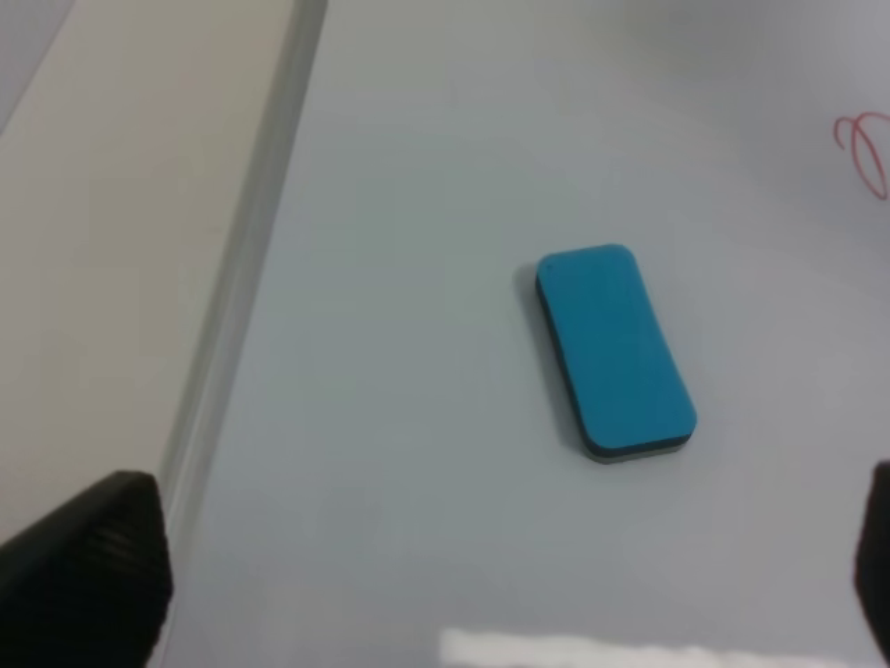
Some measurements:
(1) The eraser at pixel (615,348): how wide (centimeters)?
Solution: roughly 5.0 centimeters
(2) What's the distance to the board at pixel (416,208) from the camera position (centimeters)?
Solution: roughly 46.1 centimeters
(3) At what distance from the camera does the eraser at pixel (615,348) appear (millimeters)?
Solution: roughly 396 millimeters
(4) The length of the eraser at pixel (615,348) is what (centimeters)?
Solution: roughly 10.8 centimeters
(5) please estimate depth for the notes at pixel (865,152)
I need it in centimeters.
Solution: roughly 47.0 centimeters
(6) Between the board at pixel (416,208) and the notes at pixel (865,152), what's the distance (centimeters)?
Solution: roughly 24.9 centimeters
